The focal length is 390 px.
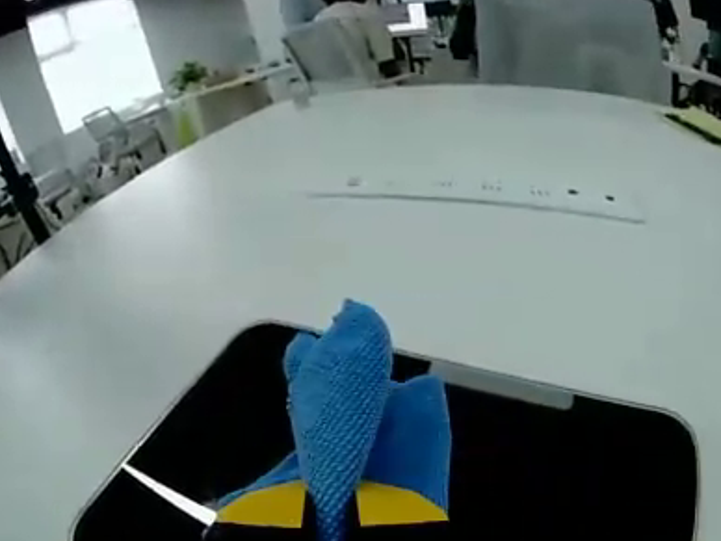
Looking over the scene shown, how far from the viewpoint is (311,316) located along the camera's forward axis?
0.711ft

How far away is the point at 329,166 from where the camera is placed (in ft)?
1.408

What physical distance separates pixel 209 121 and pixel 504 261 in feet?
12.013

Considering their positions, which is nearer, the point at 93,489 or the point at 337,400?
the point at 337,400

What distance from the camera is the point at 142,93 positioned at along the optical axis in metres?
4.038

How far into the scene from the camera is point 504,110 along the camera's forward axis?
554 millimetres

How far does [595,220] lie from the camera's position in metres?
0.256

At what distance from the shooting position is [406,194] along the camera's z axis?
0.330 metres

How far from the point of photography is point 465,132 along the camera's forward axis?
46.6 centimetres

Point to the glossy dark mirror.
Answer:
[565,484]

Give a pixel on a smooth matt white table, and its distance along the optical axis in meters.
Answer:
(119, 298), 0.274 meters

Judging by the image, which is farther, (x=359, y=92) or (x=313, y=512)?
(x=359, y=92)

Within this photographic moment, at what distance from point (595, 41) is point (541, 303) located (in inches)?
33.08

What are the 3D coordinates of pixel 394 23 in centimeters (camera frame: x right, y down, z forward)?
(29.8, -175.8, 238.9)

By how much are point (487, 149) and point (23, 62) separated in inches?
194.04

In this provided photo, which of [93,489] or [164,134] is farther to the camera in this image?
[164,134]

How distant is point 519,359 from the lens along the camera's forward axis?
16.7cm

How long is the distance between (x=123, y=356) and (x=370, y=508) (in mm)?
202

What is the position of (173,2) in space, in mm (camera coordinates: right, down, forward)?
(-2431, -3890, 4128)

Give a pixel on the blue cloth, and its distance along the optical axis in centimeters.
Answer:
(352, 428), 10.2 centimeters
